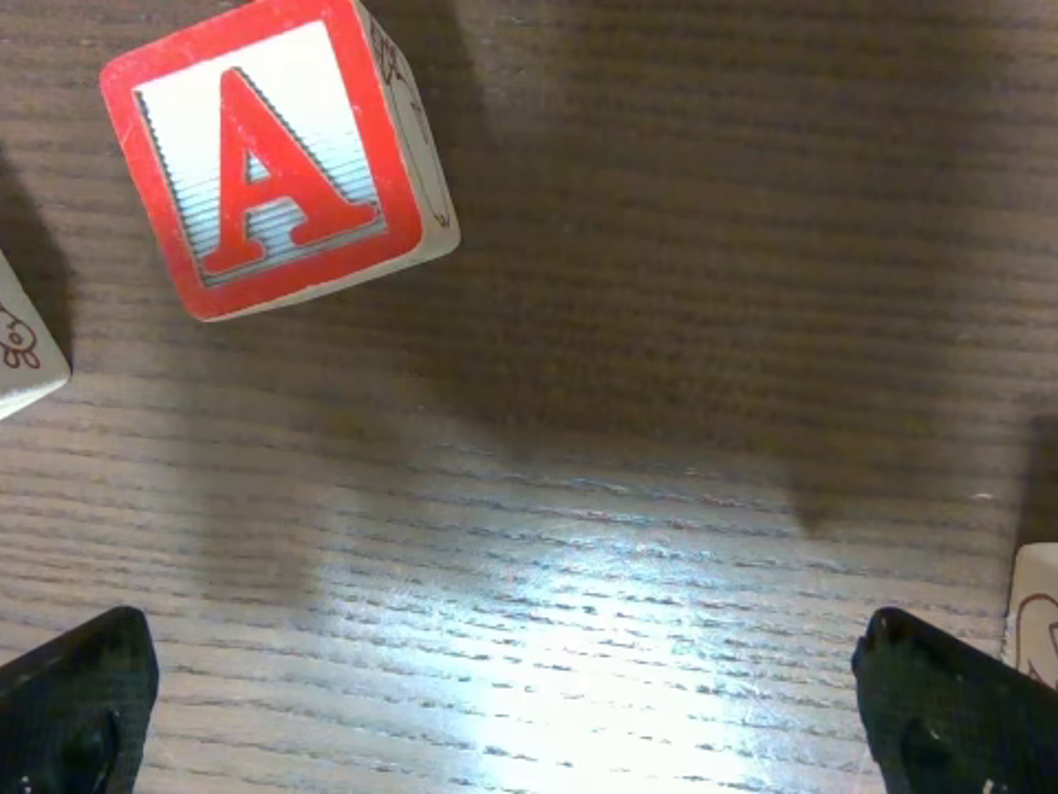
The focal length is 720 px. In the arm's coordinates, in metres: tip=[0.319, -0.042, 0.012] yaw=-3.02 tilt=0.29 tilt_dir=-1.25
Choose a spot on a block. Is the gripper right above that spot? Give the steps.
Block: at (265, 109)
Spot straight below the gripper: (501, 577)
Offset right in the image ≈ -0.024 m
Offset up in the image ≈ 0.066 m
Image right, in the arm's axes = (cos(yaw), sin(yaw)) = (cos(-3.02), sin(-3.02)) = (-0.993, -0.121)
Image up, in the arm's axes = (-sin(yaw), cos(yaw)) = (0.121, -0.993)
Move = offset right * image right + offset up * image up = -0.024 * (-0.993, -0.121) + 0.066 * (0.121, -0.993) = (0.032, -0.063) m
Goal = tip + move = (0.319, -0.042) + (0.032, -0.063) = (0.351, -0.105) m
Distance to move = sqrt(0.032^2 + (-0.063)^2) = 0.071 m
Lined up (within 0.02 m)? 0.071 >= 0.02, so no
